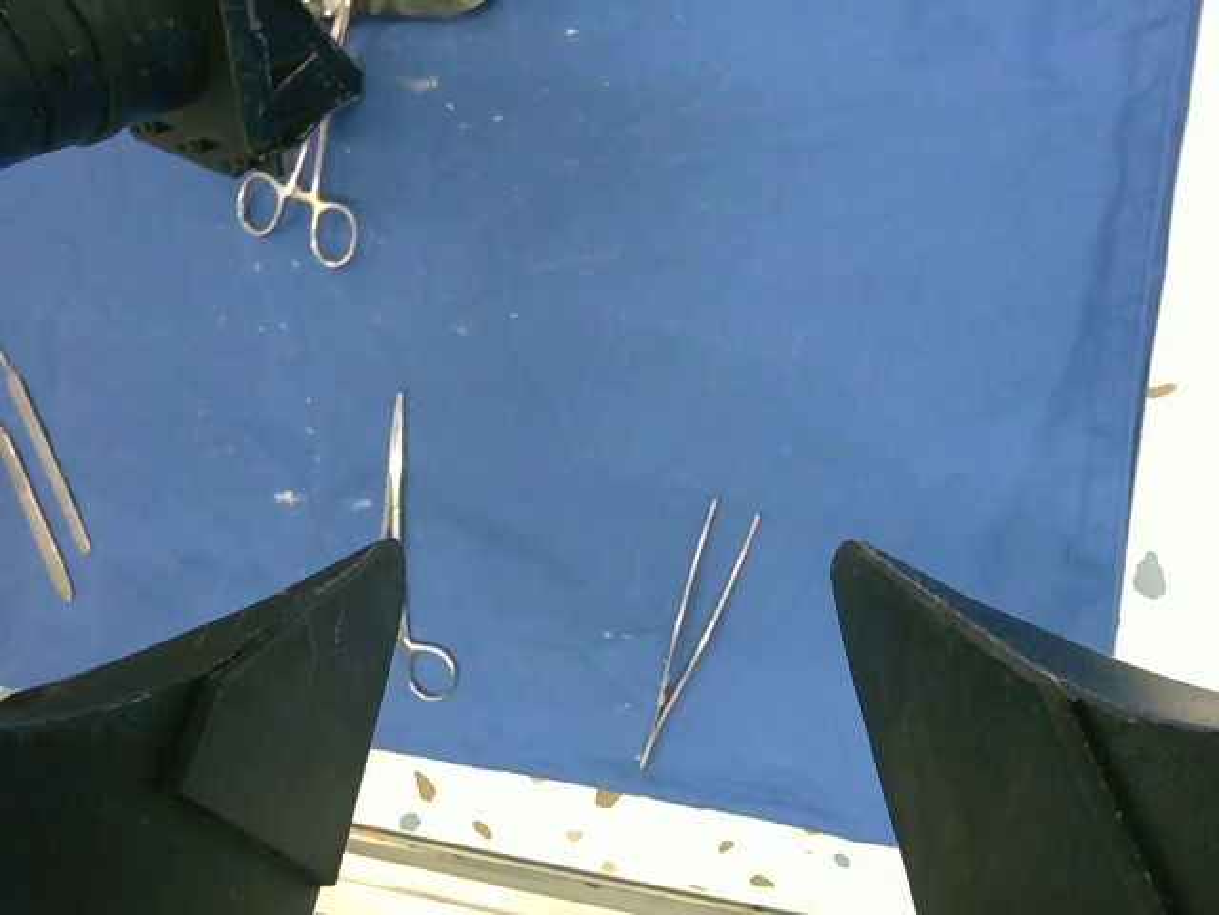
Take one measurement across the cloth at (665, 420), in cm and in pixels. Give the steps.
Physical span ~ 53.1 cm
Endpoints: (46, 420), (1139, 420)
Span in pixels = 1139 - 46 = 1093 px
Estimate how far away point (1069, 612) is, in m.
0.307
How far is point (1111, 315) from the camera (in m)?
0.290
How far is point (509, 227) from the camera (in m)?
0.334
